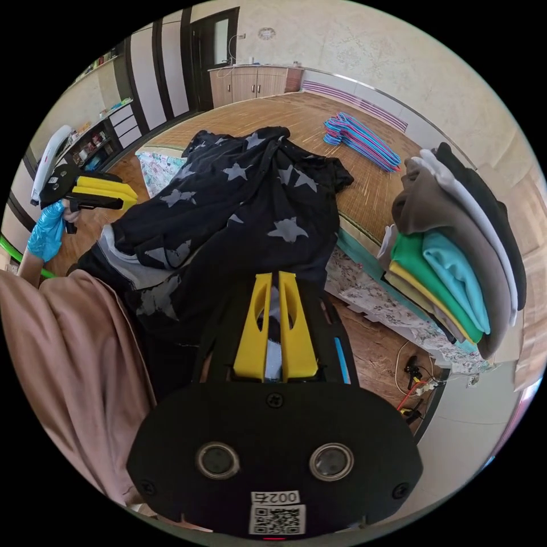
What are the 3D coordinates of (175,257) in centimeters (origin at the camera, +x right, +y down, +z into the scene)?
(-22.4, -4.7, 31.5)

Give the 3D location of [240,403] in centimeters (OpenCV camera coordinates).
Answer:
(-1.2, 4.3, 4.4)

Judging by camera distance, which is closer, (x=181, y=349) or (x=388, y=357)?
(x=181, y=349)

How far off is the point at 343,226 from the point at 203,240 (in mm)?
428

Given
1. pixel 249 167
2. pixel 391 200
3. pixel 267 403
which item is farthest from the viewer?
pixel 391 200

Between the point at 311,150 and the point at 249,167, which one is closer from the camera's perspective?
the point at 249,167

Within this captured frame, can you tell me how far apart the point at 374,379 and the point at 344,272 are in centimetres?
112.6

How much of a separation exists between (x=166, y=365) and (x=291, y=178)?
57.8 cm

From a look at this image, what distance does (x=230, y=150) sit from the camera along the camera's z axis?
0.531m

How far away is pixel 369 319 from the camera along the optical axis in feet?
4.053

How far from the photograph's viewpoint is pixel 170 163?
2.008ft

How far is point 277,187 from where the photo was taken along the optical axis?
0.460 meters

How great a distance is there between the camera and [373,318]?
1135mm

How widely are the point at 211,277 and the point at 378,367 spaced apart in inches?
60.75

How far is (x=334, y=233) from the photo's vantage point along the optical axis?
0.454 meters

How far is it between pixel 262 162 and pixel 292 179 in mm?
159

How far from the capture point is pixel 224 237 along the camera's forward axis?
0.341m

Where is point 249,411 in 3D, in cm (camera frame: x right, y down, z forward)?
(-0.9, 4.5, 4.2)

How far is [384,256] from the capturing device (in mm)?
405

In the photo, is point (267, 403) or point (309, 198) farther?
point (309, 198)

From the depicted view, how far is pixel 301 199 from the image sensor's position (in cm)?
46.7

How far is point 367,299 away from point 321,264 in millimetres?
563

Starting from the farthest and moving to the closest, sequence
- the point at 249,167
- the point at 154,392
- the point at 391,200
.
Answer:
the point at 391,200 → the point at 249,167 → the point at 154,392
